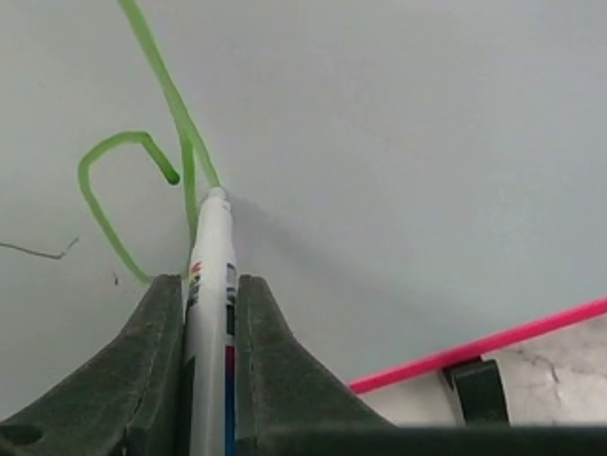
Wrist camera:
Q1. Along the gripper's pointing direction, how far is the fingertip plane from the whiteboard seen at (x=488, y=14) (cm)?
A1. 6.2 cm

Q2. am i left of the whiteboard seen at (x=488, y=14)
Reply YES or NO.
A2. YES

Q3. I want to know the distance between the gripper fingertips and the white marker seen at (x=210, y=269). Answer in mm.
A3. 6 mm

